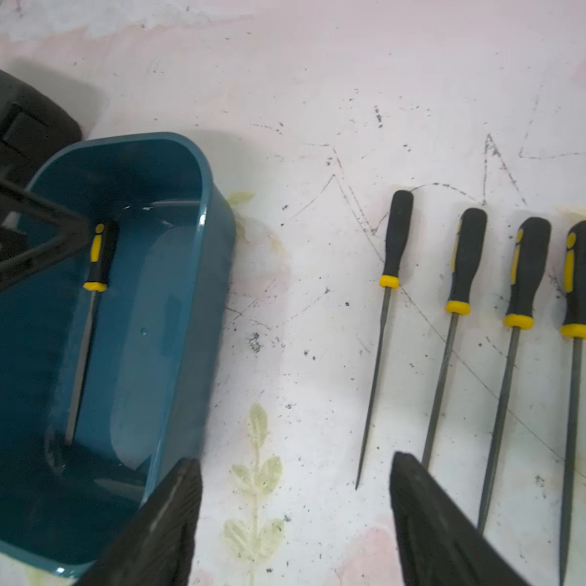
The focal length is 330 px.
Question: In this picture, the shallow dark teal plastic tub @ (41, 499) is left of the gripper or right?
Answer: left

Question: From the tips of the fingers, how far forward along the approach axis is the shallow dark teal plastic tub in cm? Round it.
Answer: 8

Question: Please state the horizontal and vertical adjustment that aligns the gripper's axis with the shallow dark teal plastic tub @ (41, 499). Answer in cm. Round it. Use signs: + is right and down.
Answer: (-17, 13)

